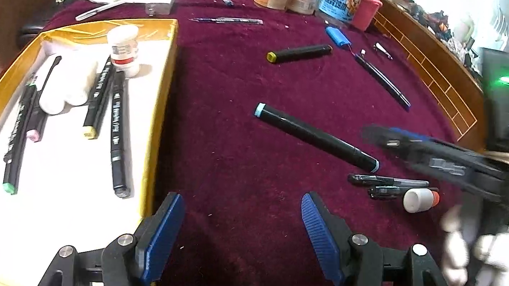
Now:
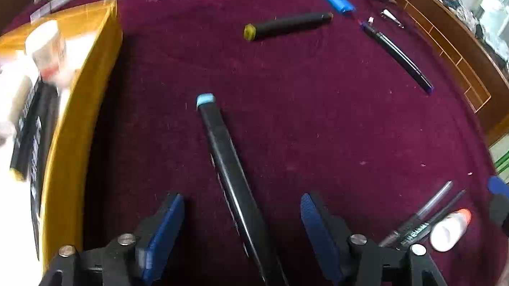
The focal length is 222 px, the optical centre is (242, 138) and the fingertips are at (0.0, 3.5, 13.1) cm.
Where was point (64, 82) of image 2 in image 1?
[133, 72]
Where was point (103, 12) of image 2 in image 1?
[166, 23]
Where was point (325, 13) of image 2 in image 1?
[326, 45]
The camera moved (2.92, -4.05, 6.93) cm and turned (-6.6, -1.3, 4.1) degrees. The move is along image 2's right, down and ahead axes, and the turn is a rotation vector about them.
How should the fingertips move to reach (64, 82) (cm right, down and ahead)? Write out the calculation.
Match in image 1: (133, 72)
Lens distortion: too large to triangulate
Estimated depth ≈ 13.9 cm
Right of the camera ≈ -15.2 cm
Down from the camera ≈ -4.8 cm
Offset = (right, down, depth) − fingertips = (-15.2, -4.8, 13.9) − (0.0, 3.5, 13.1) = (-15.2, -8.3, 0.8) cm
Is that point where the fingertips would close? no
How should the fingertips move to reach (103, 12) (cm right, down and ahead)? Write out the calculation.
Match in image 1: (166, 23)
Lens distortion: too large to triangulate
Estimated depth ≈ 16.0 cm
Right of the camera ≈ -13.7 cm
Down from the camera ≈ -12.5 cm
Offset = (right, down, depth) − fingertips = (-13.7, -12.5, 16.0) − (0.0, 3.5, 13.1) = (-13.7, -16.0, 2.9) cm
Is that point where the fingertips would close? no
